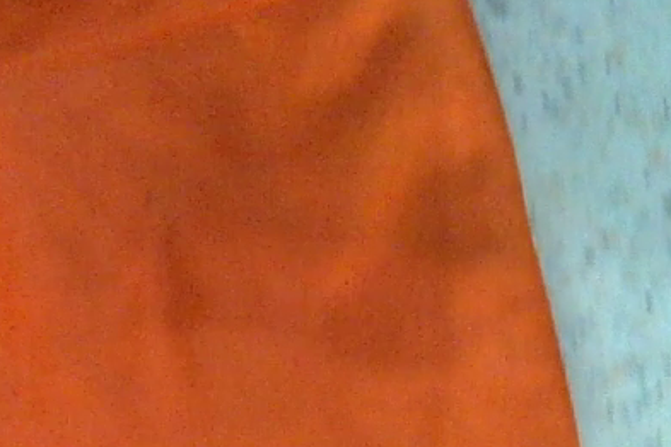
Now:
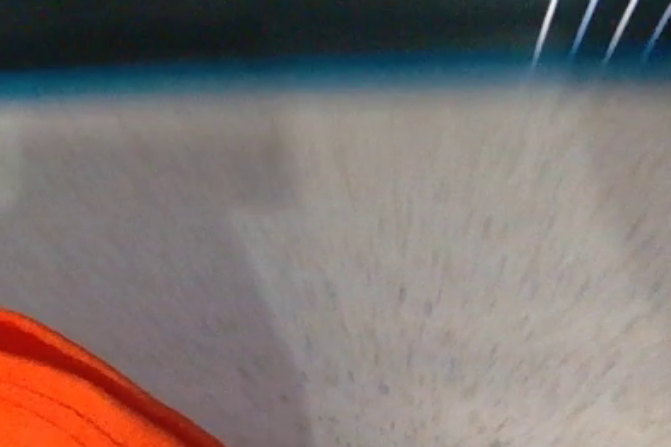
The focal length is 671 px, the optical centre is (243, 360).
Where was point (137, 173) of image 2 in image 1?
out of view
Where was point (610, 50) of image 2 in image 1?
out of view
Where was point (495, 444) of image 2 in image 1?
out of view
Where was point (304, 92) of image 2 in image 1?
out of view
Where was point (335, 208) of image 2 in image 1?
out of view
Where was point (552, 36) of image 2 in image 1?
out of view
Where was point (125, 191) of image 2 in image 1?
out of view
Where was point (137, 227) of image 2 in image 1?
out of view
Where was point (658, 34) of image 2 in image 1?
out of view
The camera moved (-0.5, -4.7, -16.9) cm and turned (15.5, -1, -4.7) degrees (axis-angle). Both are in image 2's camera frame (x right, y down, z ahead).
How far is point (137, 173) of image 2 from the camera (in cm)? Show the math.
In image 1: out of view, so can't triangulate
Estimated depth ≈ 38.3 cm
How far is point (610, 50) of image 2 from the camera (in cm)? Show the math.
In image 1: out of view, so can't triangulate
Estimated depth ≈ 34.5 cm
